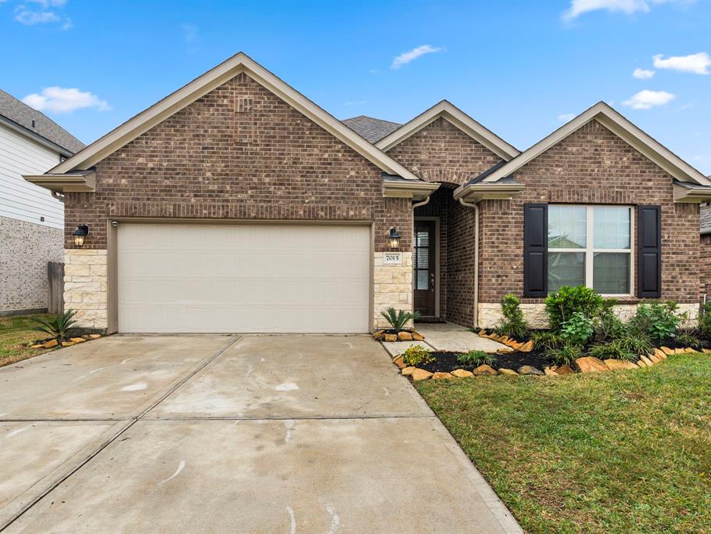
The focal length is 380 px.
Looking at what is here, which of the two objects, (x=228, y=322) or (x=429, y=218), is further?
(x=429, y=218)

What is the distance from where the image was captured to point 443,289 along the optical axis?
34.2 ft

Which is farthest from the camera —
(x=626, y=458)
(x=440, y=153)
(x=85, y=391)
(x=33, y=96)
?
(x=33, y=96)

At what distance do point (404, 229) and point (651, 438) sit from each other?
5.73 metres

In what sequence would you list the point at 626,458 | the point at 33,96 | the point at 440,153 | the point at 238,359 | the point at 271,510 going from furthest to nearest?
the point at 33,96, the point at 440,153, the point at 238,359, the point at 626,458, the point at 271,510

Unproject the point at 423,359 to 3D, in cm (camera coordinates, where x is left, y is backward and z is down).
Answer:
(-101, -571, 136)

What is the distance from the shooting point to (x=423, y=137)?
9.42 meters

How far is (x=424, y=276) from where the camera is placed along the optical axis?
35.0 ft

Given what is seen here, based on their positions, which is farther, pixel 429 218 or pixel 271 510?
pixel 429 218

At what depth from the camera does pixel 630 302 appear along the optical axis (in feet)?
27.1

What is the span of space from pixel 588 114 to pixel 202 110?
8175 millimetres

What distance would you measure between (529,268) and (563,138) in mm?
2866

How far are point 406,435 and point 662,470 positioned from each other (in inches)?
73.3

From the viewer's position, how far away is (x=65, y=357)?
20.3 feet

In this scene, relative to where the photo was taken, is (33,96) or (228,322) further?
(33,96)

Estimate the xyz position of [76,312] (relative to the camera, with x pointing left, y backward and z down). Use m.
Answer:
(5.72, -7.79, 0.92)

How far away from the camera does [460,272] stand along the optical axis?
944 cm

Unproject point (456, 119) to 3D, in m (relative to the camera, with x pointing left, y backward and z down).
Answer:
(-2.43, -9.30, -3.55)

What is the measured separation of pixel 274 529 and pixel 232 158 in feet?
24.0

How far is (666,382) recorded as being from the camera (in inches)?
182

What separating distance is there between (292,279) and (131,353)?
3.31 m

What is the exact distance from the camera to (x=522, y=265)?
8.27 m

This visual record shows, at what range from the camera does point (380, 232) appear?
27.2 feet
